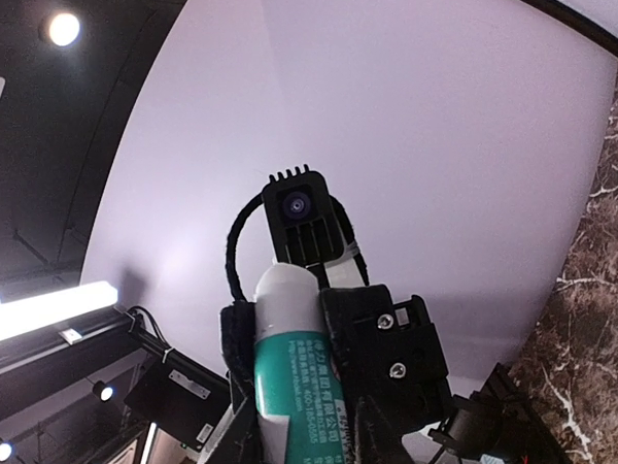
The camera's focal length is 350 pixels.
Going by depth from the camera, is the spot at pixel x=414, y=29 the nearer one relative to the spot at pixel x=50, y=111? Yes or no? yes
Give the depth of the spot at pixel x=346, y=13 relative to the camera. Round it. 61 cm
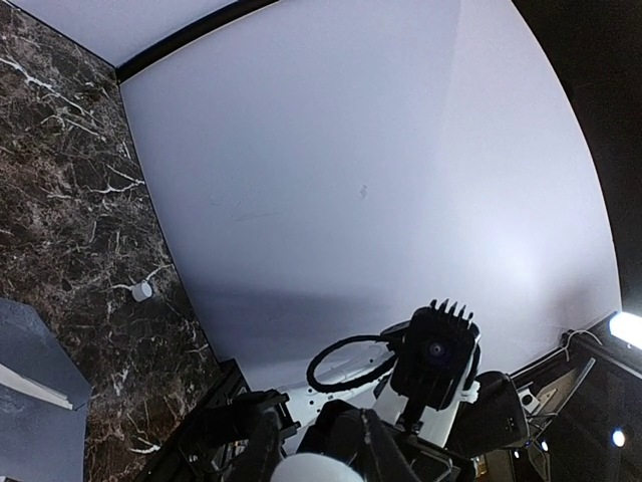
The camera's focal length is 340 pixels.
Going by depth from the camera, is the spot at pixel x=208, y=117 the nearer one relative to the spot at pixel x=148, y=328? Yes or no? no
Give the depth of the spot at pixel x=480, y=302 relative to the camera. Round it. 65 cm
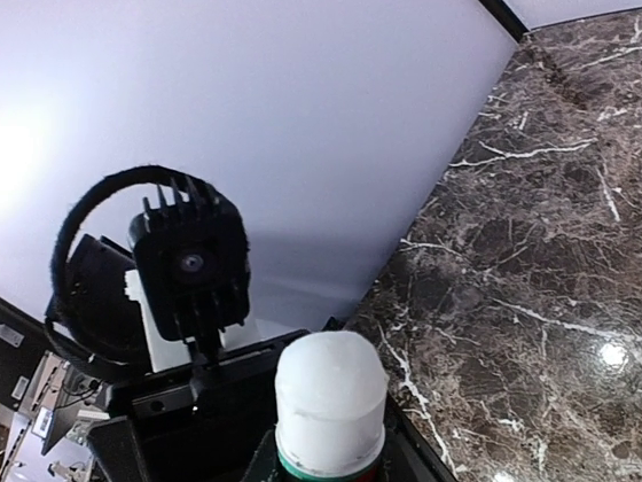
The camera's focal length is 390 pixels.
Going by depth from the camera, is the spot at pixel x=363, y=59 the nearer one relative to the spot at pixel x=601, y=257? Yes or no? no
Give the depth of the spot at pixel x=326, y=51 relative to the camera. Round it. 61 cm
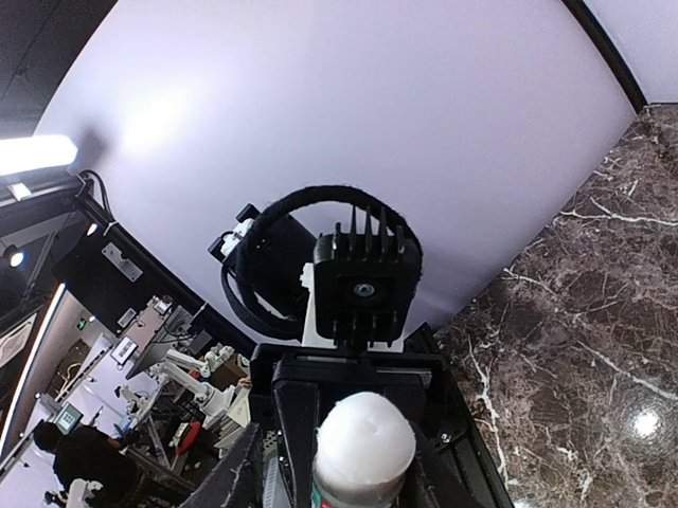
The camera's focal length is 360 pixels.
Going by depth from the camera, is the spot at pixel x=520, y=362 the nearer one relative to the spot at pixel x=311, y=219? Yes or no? yes
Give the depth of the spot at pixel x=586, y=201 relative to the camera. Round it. 55 cm
